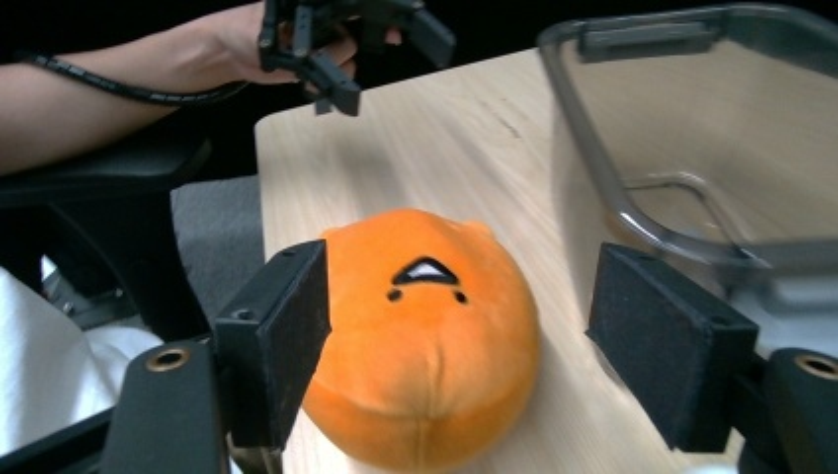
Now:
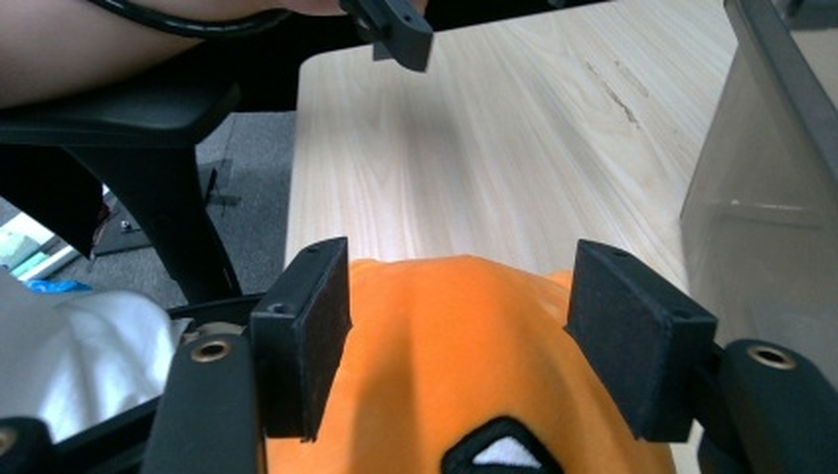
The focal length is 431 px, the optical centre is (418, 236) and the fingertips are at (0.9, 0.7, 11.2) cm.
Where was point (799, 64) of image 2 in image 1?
[571, 94]
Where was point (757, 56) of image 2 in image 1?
[553, 89]
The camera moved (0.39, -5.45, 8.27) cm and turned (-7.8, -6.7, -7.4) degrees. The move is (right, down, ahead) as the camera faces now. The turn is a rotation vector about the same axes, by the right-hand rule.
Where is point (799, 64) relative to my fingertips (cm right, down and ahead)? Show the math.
In image 1: (571, 94)
Lens distortion: small
Corrected for the turn = (571, 94) rotated by (7.8, 6.7, 7.4) degrees = (664, 43)
Shift in x = 664 − 799 = -135 px
Pixels from centre = 664 − 418 = 246 px
Depth = (focal length × move right − pixels from centre × move ahead) ÷ shift = (431 × 0.39 − 246 × 8.27) ÷ (-135) = (168.09 − 2034.42) ÷ (-135) = -1866.33 ÷ (-135) = 13.8 cm
Right of the camera = (x − centre x) × depth ÷ focal length = (799 − 418) × 13.8 ÷ 431 = 12.2 cm
Down from the camera = (y − centre y) × depth ÷ focal length = (64 − 236) × 13.8 ÷ 431 = -5.5 cm
From the fingertips = (right, down, depth) − fingertips = (12.2, -5.5, 13.8) − (0.9, 0.7, 11.2) = (11.3, -6.2, 2.6) cm
Would the fingertips close on that exact spot? no
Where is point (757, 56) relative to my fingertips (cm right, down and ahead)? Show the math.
In image 1: (553, 89)
Lens distortion: small
Corrected for the turn = (553, 89) rotated by (7.8, 6.7, 7.4) degrees = (645, 35)
Shift in x = 645 − 757 = -112 px
Pixels from centre = 645 − 418 = 227 px
Depth = (focal length × move right − pixels from centre × move ahead) ÷ shift = (431 × 0.39 − 227 × 8.27) ÷ (-112) = (168.09 − 1877.29) ÷ (-112) = -1709.2 ÷ (-112) = 15.3 cm
Right of the camera ≈ 12.2 cm
Down from the camera ≈ -6.5 cm
From the fingertips = (right, down, depth) − fingertips = (12.2, -6.5, 15.3) − (0.9, 0.7, 11.2) = (11.3, -7.2, 4.1) cm
Would the fingertips close on that exact spot? no
